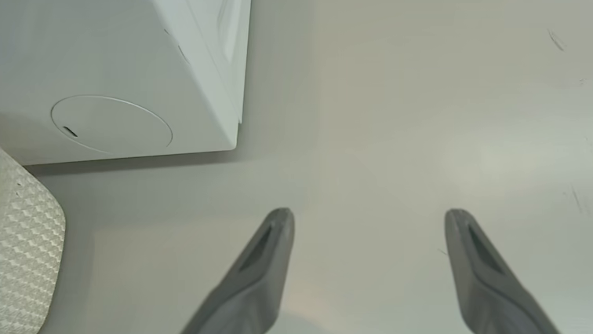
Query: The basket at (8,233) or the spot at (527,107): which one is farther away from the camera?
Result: The spot at (527,107).
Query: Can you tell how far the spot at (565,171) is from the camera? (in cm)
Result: Approx. 43.3 centimetres.
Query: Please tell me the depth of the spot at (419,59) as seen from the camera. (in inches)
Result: Approx. 22.3 inches.
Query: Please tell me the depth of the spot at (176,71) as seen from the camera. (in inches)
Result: Approx. 14.6 inches.
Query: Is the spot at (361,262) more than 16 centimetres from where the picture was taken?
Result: Yep.
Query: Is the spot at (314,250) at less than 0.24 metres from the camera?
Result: Nope.
